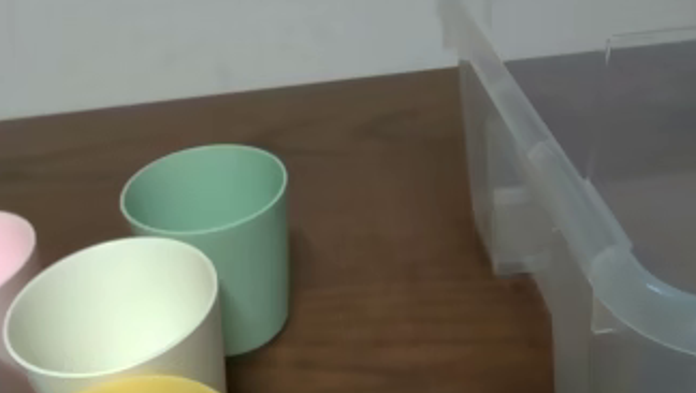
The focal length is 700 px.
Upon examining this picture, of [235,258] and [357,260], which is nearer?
[235,258]

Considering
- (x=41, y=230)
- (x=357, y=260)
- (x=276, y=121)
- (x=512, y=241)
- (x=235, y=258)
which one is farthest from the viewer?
(x=276, y=121)

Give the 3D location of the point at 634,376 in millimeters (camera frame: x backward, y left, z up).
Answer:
(-189, -77, -49)

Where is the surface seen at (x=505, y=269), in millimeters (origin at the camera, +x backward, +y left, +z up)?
(-376, -84, -39)

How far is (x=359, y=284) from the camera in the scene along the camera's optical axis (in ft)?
1.24

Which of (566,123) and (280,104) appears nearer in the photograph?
(566,123)

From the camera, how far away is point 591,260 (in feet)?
0.57

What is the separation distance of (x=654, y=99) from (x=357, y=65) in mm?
264

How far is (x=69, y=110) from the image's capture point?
597 mm

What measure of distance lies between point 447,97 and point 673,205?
0.685 feet

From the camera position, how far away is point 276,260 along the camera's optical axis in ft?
1.06

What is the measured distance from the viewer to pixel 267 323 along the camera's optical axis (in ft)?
1.11

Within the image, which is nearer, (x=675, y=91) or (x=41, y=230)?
(x=675, y=91)

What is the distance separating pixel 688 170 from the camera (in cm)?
42.7

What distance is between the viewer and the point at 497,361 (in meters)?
0.33

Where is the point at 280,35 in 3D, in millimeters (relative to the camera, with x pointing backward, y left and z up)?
(-576, 56, 134)

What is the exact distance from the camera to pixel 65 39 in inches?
22.18

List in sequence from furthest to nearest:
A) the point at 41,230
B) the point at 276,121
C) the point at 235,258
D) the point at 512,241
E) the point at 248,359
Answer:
the point at 276,121
the point at 41,230
the point at 512,241
the point at 248,359
the point at 235,258

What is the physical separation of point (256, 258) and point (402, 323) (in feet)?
0.29

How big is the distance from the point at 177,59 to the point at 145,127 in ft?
0.21

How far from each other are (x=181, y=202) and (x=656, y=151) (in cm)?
27.8

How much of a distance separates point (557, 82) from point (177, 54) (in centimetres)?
32.6

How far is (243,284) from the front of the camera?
0.31m
